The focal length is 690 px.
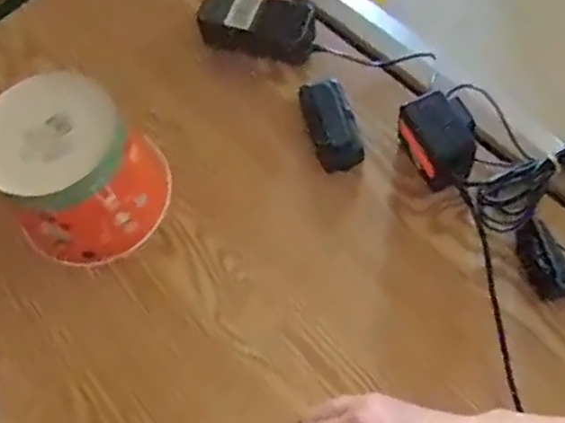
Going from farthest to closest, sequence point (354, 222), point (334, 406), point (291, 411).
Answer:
point (354, 222), point (291, 411), point (334, 406)

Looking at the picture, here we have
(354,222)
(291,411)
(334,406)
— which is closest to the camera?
(334,406)

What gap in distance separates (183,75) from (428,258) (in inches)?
13.71

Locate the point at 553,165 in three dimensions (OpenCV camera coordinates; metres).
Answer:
(0.278, -0.047, 0.692)

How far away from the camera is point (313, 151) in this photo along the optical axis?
2.441 feet

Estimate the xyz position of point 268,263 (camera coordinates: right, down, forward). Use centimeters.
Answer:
(-1.4, 5.3, 70.7)

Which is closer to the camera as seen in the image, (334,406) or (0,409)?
(334,406)

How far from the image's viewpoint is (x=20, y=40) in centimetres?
85.9

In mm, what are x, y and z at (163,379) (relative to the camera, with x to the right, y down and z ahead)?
(-112, 159, 661)

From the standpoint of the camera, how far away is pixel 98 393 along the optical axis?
664mm

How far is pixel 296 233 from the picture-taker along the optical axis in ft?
2.351

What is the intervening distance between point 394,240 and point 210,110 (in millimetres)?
247

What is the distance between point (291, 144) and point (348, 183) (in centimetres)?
7.7

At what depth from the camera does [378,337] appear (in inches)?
26.34

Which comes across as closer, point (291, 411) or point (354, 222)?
point (291, 411)

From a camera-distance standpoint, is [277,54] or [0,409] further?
[277,54]

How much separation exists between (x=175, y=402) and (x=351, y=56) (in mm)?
421

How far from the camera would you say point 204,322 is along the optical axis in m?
0.677

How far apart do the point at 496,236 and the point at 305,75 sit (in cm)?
28.1

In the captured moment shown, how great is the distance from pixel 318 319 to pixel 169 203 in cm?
20.5

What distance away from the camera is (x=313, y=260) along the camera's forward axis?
2.318 ft

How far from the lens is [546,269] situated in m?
0.652

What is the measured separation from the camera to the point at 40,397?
670 millimetres
